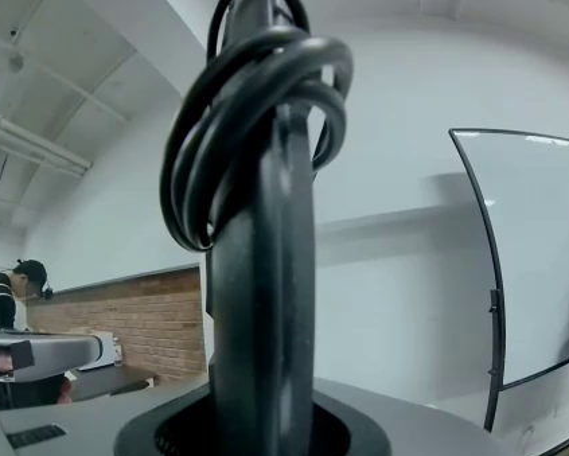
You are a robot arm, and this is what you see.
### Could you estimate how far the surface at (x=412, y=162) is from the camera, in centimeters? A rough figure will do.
Around 82 cm.

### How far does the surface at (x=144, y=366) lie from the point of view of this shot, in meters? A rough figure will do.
Around 1.05 m.

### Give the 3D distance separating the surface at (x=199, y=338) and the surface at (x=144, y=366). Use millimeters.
Around 621 mm.

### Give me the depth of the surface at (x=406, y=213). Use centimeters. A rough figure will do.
Around 80 cm.

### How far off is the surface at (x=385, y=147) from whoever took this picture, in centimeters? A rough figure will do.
Around 87 cm.

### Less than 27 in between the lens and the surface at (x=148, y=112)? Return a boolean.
False

